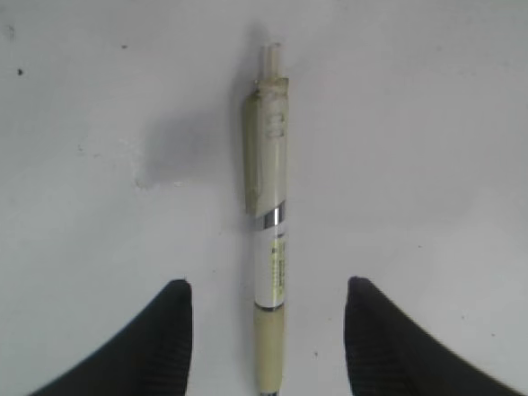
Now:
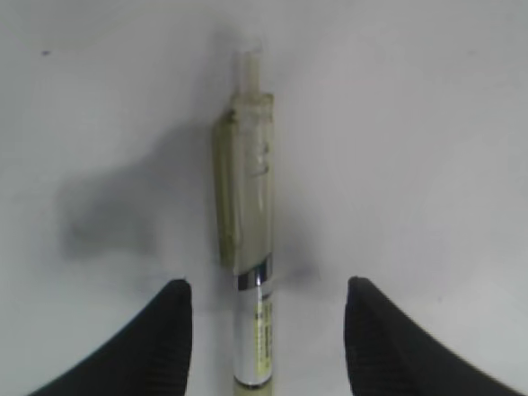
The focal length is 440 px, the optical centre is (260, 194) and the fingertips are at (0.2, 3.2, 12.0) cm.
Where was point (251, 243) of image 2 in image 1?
[270, 192]
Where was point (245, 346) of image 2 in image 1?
[263, 275]
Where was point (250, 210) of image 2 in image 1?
[269, 165]
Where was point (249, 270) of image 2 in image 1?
[267, 214]
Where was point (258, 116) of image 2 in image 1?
[276, 93]
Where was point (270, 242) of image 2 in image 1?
[284, 191]
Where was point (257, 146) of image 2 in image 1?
[275, 116]
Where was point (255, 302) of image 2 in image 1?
[272, 239]
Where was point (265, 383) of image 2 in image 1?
[278, 307]
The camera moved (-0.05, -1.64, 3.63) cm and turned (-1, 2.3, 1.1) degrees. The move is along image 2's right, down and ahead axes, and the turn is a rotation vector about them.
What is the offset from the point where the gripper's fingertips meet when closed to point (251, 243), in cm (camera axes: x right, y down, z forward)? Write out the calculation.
In image 1: (270, 192)
Lens distortion: small
Corrected for the turn = (270, 192) rotated by (1, -2.3, -1.1) degrees = (252, 184)
Disparity in y = 184 - 243 = -59 px
Pixels from centre = 184 - 194 = -10 px
Depth = (focal length * move down - pixels from centre * move ahead) / disparity = (440 * (-1.64) - (-10) * 3.63) / (-59) = (-721.6 - (-36.3)) / (-59) = -685.3 / (-59) = 11.6 cm
Right of the camera = (x - centre x) * depth / focal length = (251 - 260) * 11.6 / 440 = -0.2 cm
Down from the camera = (y - centre y) * depth / focal length = (243 - 194) * 11.6 / 440 = 1.3 cm
From the fingertips = (right, down, depth) - fingertips = (-0.2, 1.3, 11.6) - (0.2, 3.2, 12.0) = (-0.4, -1.9, -0.4) cm
Would the fingertips close on that exact spot? no
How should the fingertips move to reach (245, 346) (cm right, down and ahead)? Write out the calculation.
In image 1: (263, 275)
Lens distortion: small
Corrected for the turn = (263, 275) rotated by (1, -2.3, -1.1) degrees = (247, 267)
Disparity in y = 267 - 346 = -79 px
Pixels from centre = 267 - 194 = 73 px
Depth = (focal length * move down - pixels from centre * move ahead) / disparity = (440 * (-1.64) - 73 * 3.63) / (-79) = (-721.6 - 264.99) / (-79) = -986.59 / (-79) = 12.5 cm
Right of the camera = (x - centre x) * depth / focal length = (245 - 260) * 12.5 / 440 = -0.4 cm
Down from the camera = (y - centre y) * depth / focal length = (346 - 194) * 12.5 / 440 = 4.3 cm
From the fingertips = (right, down, depth) - fingertips = (-0.4, 4.3, 12.5) - (0.2, 3.2, 12.0) = (-0.6, 1.1, 0.5) cm
Would the fingertips close on that exact spot? maybe
